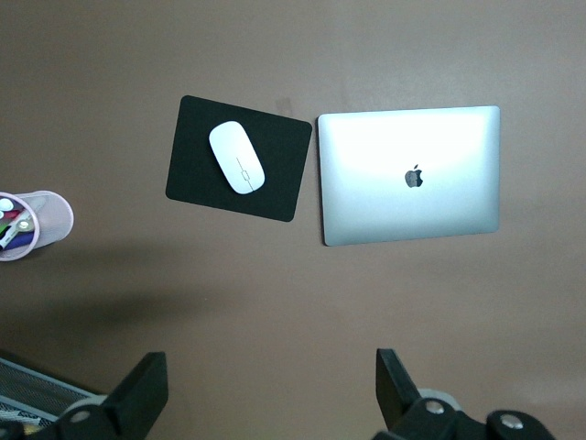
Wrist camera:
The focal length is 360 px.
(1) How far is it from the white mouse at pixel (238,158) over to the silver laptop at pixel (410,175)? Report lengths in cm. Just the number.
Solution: 27.8
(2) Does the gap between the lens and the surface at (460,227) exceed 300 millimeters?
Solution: yes
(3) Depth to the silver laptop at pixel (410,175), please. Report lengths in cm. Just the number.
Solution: 57.7
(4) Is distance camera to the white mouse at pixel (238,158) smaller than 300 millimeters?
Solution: no
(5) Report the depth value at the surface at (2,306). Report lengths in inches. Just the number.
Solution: 22.2
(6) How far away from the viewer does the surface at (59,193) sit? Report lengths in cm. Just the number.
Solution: 54.7
